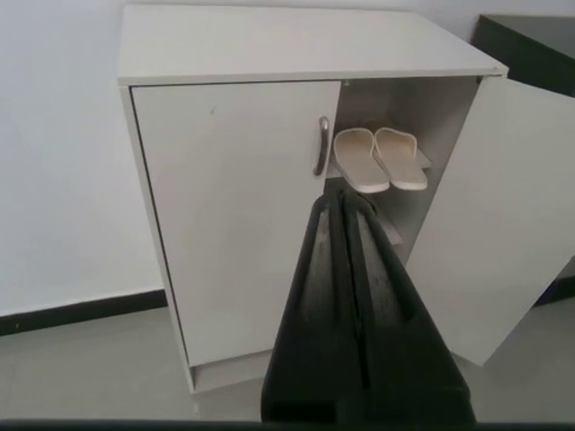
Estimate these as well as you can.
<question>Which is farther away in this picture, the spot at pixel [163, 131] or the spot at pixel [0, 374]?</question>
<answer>The spot at pixel [0, 374] is the farther one.</answer>
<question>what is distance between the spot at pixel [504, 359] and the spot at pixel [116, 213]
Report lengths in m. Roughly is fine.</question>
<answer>About 1.00 metres apart.</answer>
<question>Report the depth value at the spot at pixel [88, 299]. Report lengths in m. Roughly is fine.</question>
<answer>Somewhere near 0.95 metres.</answer>
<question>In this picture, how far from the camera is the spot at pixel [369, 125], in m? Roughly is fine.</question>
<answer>Looks like 0.77 metres.</answer>
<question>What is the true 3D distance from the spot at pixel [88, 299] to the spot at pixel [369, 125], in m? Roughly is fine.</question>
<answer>Around 0.76 metres.</answer>
